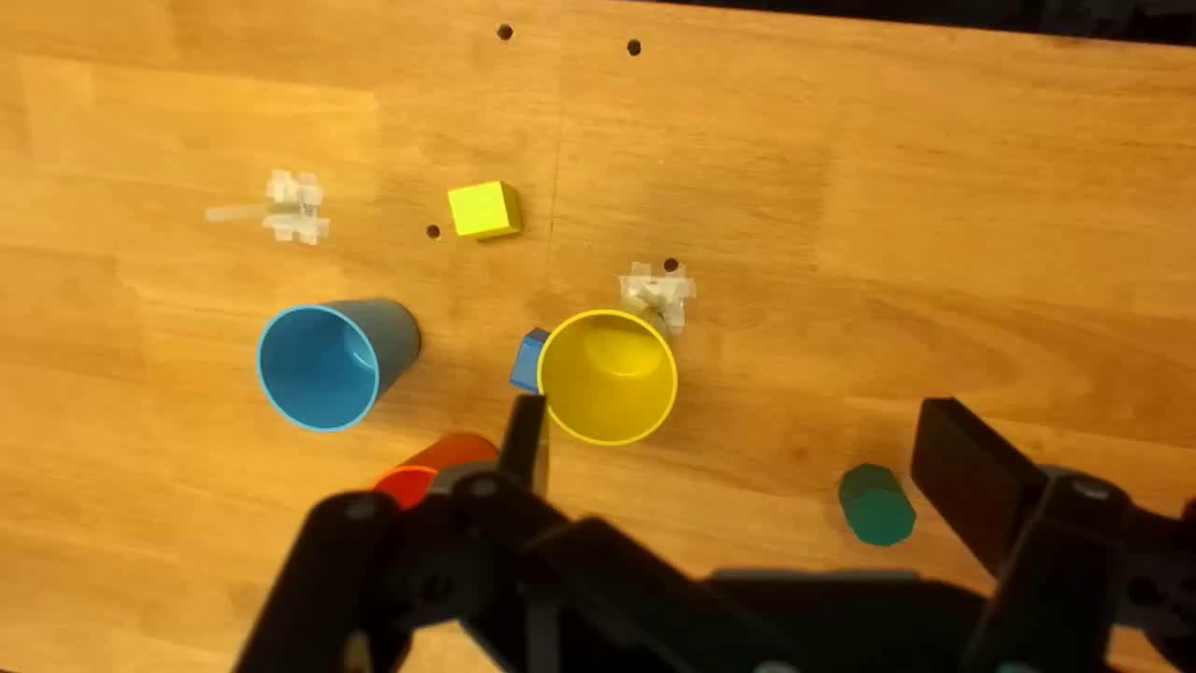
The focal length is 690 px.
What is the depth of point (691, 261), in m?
0.434
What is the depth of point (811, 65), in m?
0.395
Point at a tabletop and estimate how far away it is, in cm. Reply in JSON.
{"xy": [982, 187], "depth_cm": 39.5}
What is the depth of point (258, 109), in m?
0.460
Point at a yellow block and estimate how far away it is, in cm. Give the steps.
Pixel: (482, 210)
Edge pixels: (452, 217), (520, 205)
Size in pixels = sqrt((520 - 452)^2 + (217 - 205)^2) = 69 px
True size: about 4.3 cm
Distance from the camera = focal length * true size / size in pixels = 690 * 4.3 / 69 = 43.0 cm
